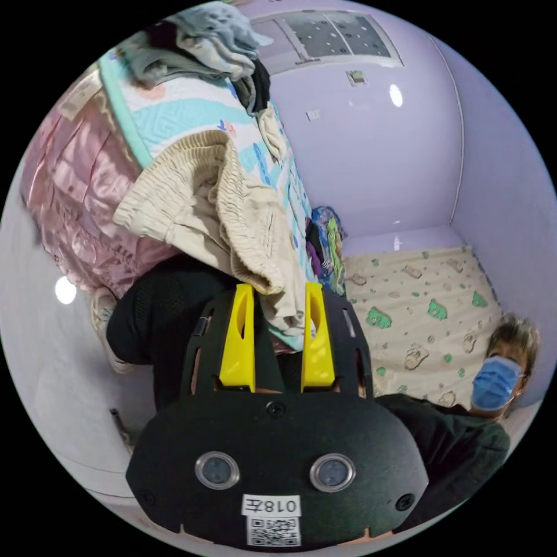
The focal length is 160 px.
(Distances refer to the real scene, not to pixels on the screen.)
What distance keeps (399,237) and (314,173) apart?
173.8cm

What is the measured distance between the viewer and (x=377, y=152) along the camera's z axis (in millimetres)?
1443

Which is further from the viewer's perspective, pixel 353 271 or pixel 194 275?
pixel 353 271

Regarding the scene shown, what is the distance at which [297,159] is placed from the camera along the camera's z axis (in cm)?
170.5

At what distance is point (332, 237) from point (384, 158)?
1.344m

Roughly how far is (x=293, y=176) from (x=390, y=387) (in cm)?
232.9

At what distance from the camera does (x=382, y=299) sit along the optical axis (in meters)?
1.745

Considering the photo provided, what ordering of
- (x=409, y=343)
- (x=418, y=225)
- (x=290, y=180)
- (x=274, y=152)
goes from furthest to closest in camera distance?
1. (x=418, y=225)
2. (x=409, y=343)
3. (x=290, y=180)
4. (x=274, y=152)

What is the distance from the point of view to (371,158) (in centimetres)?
153.1

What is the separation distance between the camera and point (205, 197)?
0.218 meters

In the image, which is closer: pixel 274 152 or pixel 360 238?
pixel 274 152

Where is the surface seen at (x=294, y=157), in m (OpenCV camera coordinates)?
(0.176, -1.545, 1.659)

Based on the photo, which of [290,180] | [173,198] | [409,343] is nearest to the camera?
[173,198]

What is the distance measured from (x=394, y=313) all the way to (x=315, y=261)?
117.1cm

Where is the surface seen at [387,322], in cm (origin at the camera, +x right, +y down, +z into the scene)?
(122.2, 44.8, 159.3)

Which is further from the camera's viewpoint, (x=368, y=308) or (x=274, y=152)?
(x=368, y=308)

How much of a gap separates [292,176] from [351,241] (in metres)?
1.681

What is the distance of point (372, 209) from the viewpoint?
2.120 metres

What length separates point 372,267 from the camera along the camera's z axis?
207.2cm

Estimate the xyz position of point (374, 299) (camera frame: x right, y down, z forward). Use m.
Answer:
(1.149, 0.196, 1.787)

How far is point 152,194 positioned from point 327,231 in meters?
2.036

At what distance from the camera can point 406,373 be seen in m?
1.244

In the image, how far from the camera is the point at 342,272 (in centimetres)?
194.0
